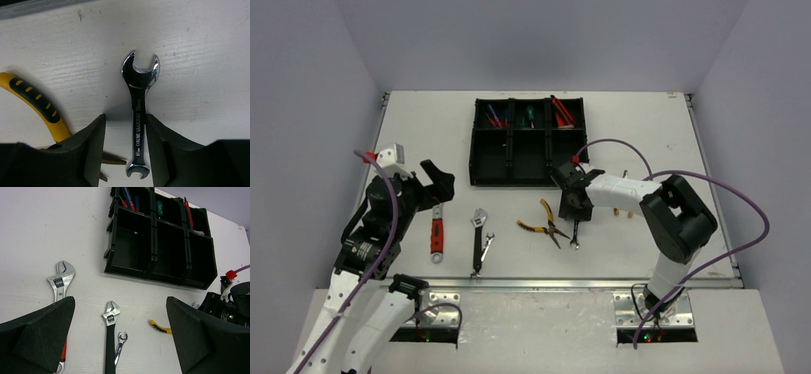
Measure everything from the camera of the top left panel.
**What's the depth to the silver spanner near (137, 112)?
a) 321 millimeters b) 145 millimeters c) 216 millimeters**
b) 145 millimeters

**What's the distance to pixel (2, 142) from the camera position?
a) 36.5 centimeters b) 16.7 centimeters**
b) 16.7 centimeters

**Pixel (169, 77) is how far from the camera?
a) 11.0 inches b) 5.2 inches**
b) 5.2 inches

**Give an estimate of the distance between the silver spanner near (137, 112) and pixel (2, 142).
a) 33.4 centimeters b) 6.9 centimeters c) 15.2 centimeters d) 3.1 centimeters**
c) 15.2 centimeters

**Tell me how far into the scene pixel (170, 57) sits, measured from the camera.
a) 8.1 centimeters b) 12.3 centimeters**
b) 12.3 centimeters

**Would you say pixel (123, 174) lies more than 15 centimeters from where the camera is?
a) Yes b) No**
a) Yes

